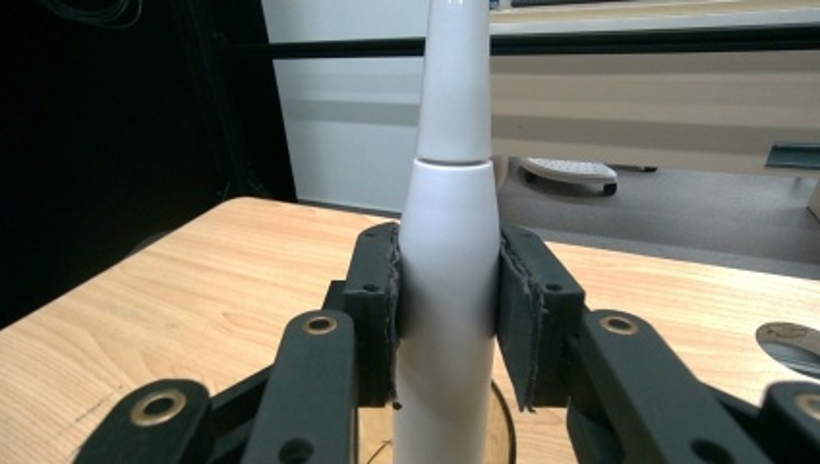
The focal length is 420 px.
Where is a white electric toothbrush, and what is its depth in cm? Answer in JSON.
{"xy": [445, 194], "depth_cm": 8.6}
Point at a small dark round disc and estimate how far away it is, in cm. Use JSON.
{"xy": [788, 345], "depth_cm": 26.5}
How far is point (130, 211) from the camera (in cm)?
117.4
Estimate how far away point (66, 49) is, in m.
0.997
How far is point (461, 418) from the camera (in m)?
0.101
